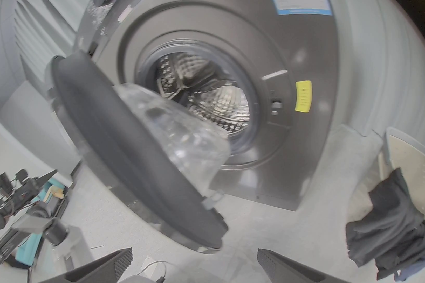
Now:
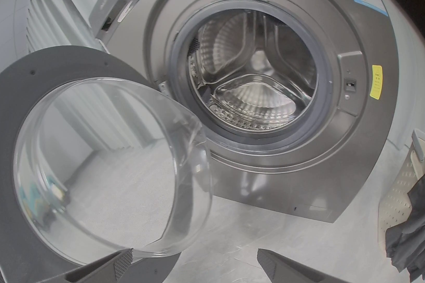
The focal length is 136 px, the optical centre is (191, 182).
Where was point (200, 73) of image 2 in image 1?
[180, 79]
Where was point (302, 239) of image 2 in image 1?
[266, 223]
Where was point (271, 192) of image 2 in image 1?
[235, 183]
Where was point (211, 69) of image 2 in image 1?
[188, 75]
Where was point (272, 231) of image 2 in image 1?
[241, 215]
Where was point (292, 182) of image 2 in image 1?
[247, 177]
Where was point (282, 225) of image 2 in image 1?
[250, 210]
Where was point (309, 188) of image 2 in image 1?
[263, 182]
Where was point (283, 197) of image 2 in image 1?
[245, 188]
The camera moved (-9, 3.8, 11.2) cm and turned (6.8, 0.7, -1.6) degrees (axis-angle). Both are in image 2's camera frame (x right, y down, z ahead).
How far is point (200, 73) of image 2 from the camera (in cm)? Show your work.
Same point in image 1: (180, 79)
Lens distortion: too large to triangulate
Depth ≈ 47.1 cm
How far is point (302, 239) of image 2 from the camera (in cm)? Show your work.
Same point in image 1: (266, 223)
Lens distortion: too large to triangulate
Depth ≈ 36.7 cm
